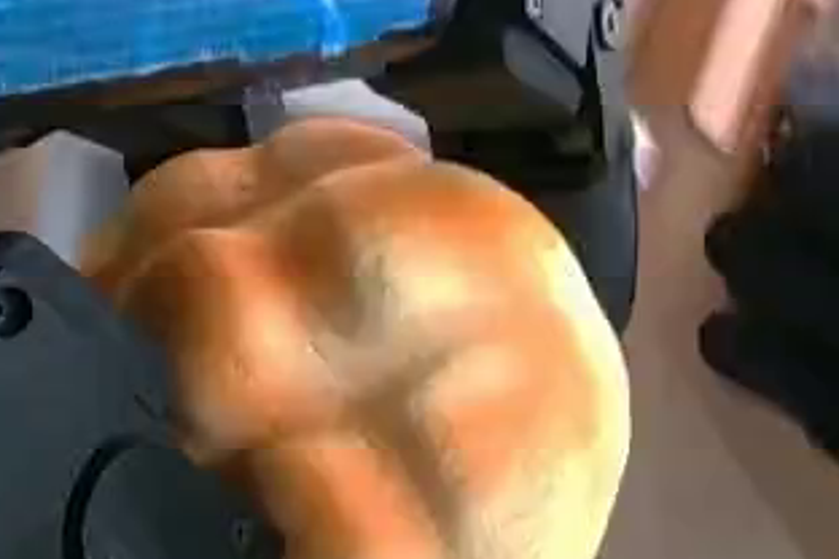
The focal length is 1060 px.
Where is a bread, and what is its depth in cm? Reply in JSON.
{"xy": [391, 345], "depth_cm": 10.7}
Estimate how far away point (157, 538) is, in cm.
8.9
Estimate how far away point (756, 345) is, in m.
0.26
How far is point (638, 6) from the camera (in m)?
4.41
